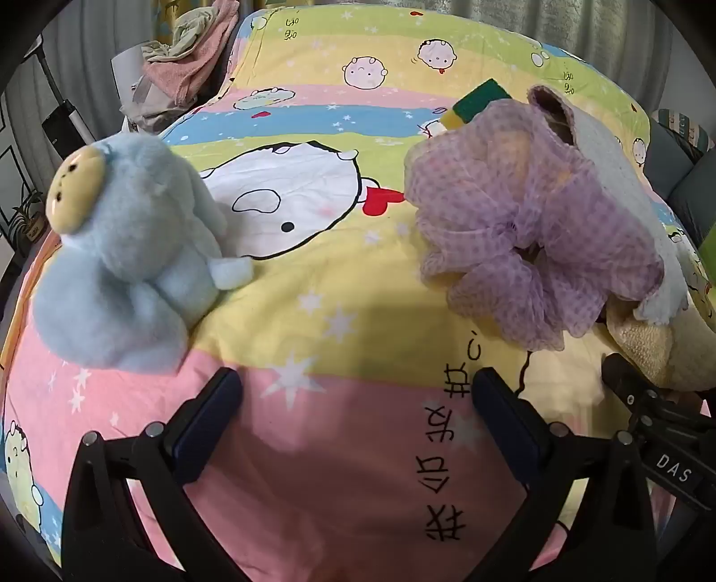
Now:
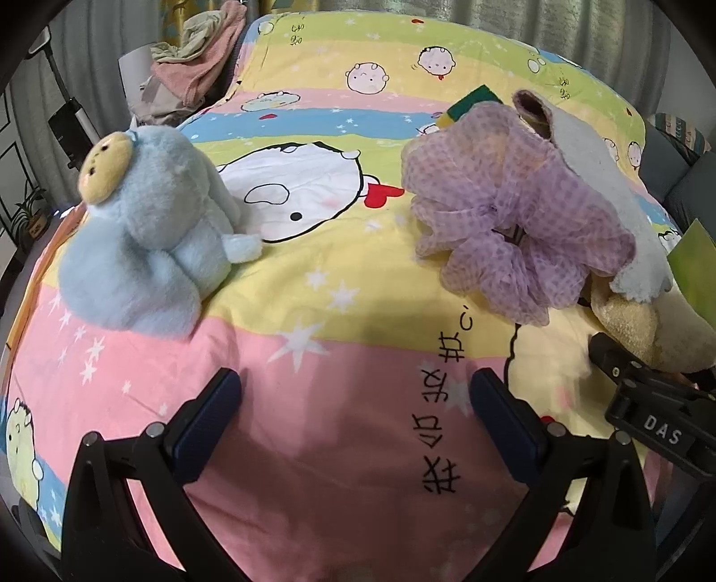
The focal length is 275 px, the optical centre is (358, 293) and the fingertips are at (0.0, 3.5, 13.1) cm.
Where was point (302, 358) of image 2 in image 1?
[295, 395]
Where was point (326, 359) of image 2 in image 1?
[321, 397]
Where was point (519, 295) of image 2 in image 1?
[535, 323]
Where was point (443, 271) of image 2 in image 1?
[450, 294]
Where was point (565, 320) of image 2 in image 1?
[580, 342]
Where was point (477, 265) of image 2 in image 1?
[491, 293]
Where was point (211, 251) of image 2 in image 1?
[198, 279]
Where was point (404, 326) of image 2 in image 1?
[407, 358]
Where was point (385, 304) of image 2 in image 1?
[386, 332]
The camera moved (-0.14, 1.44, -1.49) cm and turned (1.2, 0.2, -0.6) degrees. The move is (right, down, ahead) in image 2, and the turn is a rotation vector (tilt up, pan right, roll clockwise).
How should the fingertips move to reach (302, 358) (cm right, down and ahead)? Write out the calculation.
In image 1: (295, 395)
Lens distortion: too large to triangulate
Estimated depth ≈ 11.7 cm
Right of the camera ≈ -2.5 cm
Down from the camera ≈ 2.9 cm
From the fingertips = (right, down, depth) - fingertips = (-2.5, 2.9, 11.7) - (0.0, 3.5, 13.1) = (-2.5, -0.6, -1.4) cm
Between the fingers? maybe
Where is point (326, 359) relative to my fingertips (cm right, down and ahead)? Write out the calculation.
In image 1: (321, 397)
Lens distortion: too large to triangulate
Estimated depth ≈ 11.8 cm
Right of the camera = (x - centre x) * depth / focal length = (326 - 358) * 11.8 / 275 = -1.4 cm
Down from the camera = (y - centre y) * depth / focal length = (359 - 293) * 11.8 / 275 = 2.8 cm
From the fingertips = (right, down, depth) - fingertips = (-1.4, 2.8, 11.8) - (0.0, 3.5, 13.1) = (-1.4, -0.7, -1.3) cm
Between the fingers? yes
